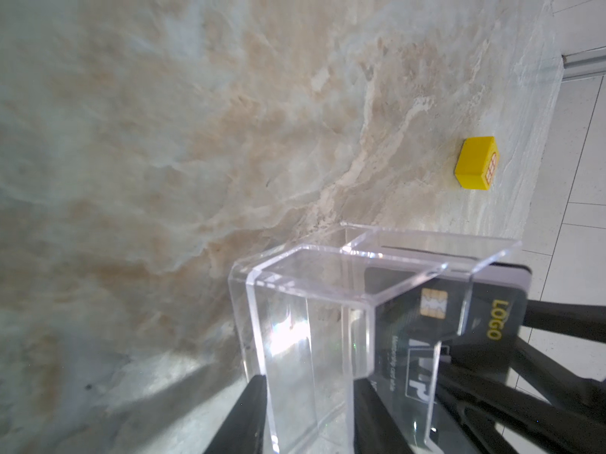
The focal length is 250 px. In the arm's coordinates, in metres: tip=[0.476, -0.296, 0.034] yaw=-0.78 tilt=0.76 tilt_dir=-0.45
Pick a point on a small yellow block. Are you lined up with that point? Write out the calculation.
Small yellow block: pixel (477, 164)
Spot straight below the gripper: (276, 361)
Gap right in the picture ≈ 0.189 m
Gap up in the picture ≈ 0.079 m
Picture right, in the arm's axes = (cos(yaw), sin(yaw)) = (cos(-0.78), sin(-0.78)) = (0.711, -0.703)
Picture up, in the arm's axes = (-sin(yaw), cos(yaw)) = (0.703, 0.711)
Move = gap right · picture right + gap up · picture up = 0.189 · (0.711, -0.703) + 0.079 · (0.703, 0.711) = (0.190, -0.077) m
Target = tip + move = (0.476, -0.296) + (0.190, -0.077) = (0.666, -0.373) m
Distance to move = √(0.190² + (-0.077)²) = 0.205 m
Lined up (within 0.02 m)? 0.205 ≥ 0.02, so no
